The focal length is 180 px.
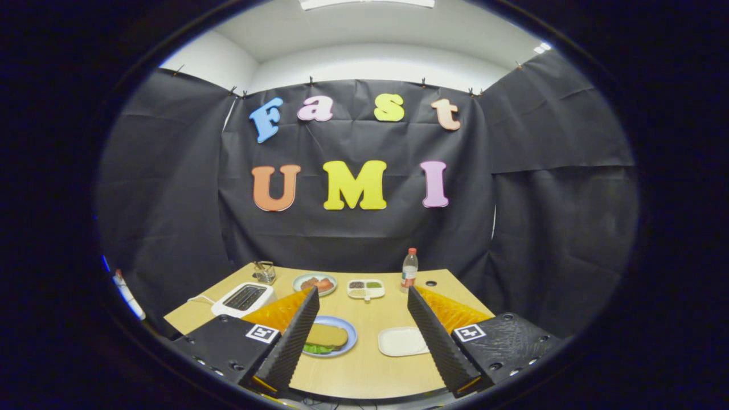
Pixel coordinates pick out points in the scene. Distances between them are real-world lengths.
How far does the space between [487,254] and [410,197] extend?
2.222 ft

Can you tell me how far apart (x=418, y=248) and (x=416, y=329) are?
666mm

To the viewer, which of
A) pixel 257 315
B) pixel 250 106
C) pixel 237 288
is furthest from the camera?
pixel 250 106

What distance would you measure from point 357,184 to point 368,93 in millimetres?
728

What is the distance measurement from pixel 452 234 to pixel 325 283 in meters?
0.807

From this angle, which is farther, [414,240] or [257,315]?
[414,240]

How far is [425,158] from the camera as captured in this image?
1.033 meters

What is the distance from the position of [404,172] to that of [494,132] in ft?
2.281

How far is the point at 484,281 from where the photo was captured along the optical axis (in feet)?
3.141

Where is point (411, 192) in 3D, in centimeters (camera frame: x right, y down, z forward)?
(24.2, -11.1, 104.6)

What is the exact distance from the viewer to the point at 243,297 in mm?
349

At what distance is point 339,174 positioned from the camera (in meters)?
1.032

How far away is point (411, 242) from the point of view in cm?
106.5

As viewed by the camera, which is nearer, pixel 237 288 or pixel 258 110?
pixel 237 288

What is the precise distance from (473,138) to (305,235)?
1269 mm

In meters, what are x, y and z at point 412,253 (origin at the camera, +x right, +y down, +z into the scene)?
(0.170, 0.202, 0.699)

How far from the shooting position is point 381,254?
105.4 cm

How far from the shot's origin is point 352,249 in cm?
104.2

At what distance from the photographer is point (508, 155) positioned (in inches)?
31.20

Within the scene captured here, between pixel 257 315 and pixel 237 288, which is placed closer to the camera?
pixel 257 315

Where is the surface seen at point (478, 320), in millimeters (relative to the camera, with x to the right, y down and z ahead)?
(65, 76, 73)

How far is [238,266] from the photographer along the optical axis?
3.089 ft

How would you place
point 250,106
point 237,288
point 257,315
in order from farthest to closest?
point 250,106 > point 237,288 > point 257,315
